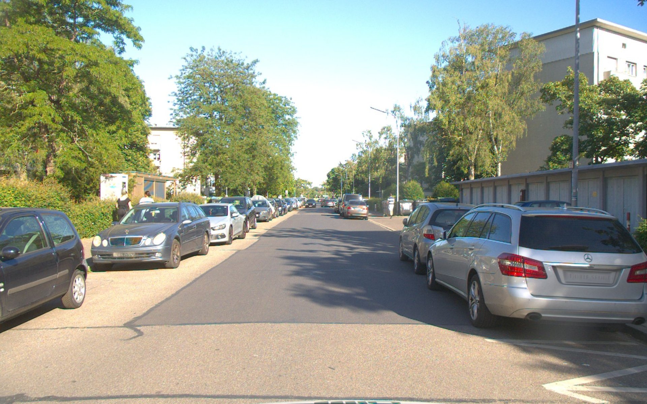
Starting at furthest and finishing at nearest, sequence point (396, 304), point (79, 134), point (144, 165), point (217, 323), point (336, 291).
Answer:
point (144, 165), point (79, 134), point (336, 291), point (396, 304), point (217, 323)

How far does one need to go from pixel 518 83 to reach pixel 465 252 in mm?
48394

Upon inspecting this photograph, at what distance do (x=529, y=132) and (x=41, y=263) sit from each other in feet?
174

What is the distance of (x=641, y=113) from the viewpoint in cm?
3276

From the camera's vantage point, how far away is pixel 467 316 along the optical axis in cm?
747

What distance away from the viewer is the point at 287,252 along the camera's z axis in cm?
1567

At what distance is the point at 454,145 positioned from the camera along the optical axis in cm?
4938

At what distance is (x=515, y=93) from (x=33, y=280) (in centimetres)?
5432

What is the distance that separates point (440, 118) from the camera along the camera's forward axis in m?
46.6

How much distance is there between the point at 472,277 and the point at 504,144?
43242mm

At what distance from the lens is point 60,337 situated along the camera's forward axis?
6.22m

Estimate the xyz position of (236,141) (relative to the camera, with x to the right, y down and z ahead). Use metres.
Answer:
(-10.81, -6.45, 63.90)

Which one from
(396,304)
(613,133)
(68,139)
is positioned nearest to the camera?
(396,304)

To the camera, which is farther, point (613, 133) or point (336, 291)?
point (613, 133)

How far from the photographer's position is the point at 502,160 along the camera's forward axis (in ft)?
186

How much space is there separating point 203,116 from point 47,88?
144 ft

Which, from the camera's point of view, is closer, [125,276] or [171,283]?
[171,283]

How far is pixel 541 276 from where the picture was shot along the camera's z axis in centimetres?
584

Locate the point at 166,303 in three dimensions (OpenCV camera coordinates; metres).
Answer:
(-2.42, 1.50, 8.12)

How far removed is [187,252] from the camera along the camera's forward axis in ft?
43.6

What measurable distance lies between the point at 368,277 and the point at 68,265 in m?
5.58

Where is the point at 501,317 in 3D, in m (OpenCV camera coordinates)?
(2.07, 1.35, 6.53)

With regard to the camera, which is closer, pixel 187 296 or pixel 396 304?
pixel 396 304
